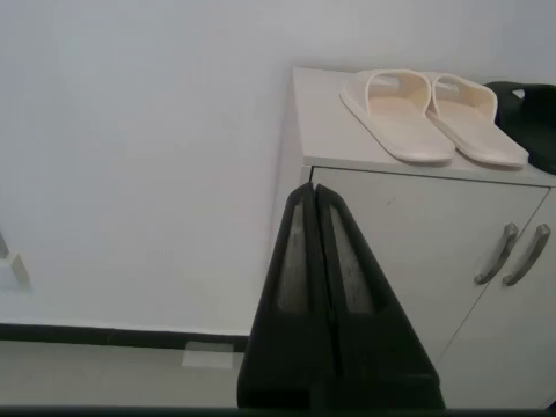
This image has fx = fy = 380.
**Question:** Which of pixel [543, 260] or pixel [448, 381] is the shorter distance from the camera?
**Answer:** pixel [543, 260]

**Question:** Distance of pixel [334, 80] relative to pixel [540, 39], in cm?
**Answer:** 26.7

**Question:** What depth would a depth sensor at the camera report for pixel [301, 71], in cm?
**Answer:** 41.9

**Question:** I'd like the distance from the camera to pixel [165, 240]. I need it in cm.
**Answer:** 56.7

**Question:** Compute the depth of pixel [349, 16] in camera coordinates. I need it in cm.
**Answer:** 41.2

**Question:** Distance from camera to pixel [540, 39]: does it exceed 80 centimetres? (yes/no)
**Answer:** No

**Question:** depth of pixel [334, 80]
I need it in cm.
**Answer:** 40.3

